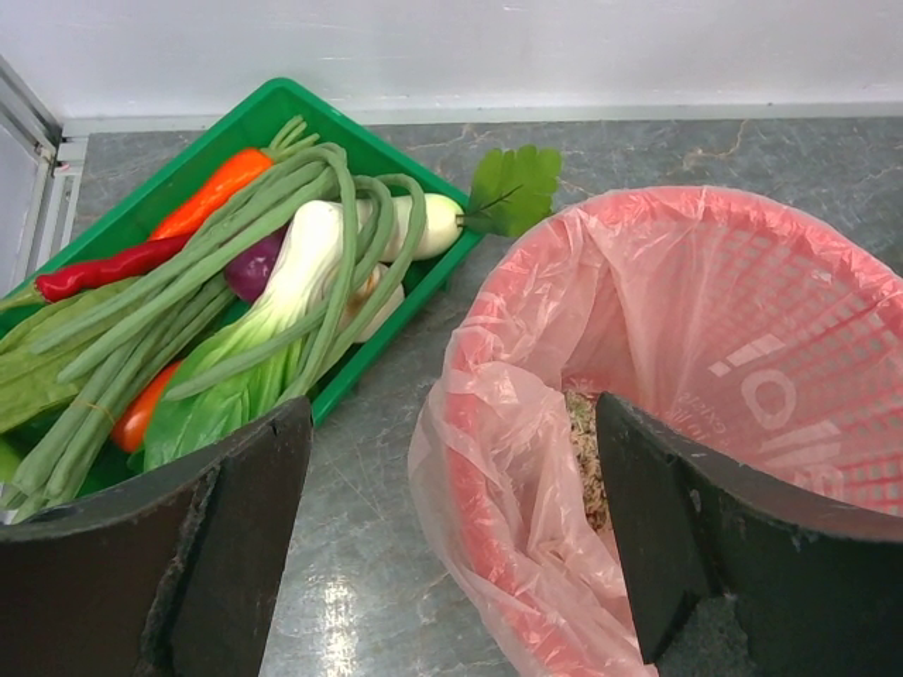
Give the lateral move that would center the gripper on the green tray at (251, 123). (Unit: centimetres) About 18.2 centimetres left, I think.
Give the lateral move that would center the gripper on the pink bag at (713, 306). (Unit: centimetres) About 15.5 centimetres right, I think.
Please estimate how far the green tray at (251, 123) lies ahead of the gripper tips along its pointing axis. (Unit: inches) The green tray at (251, 123): 15.2 inches.
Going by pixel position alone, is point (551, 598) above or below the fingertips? Point (551, 598) appears below the fingertips in the picture.
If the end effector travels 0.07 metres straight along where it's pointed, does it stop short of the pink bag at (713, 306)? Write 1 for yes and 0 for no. 1
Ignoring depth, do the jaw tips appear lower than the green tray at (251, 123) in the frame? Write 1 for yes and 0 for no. 1.
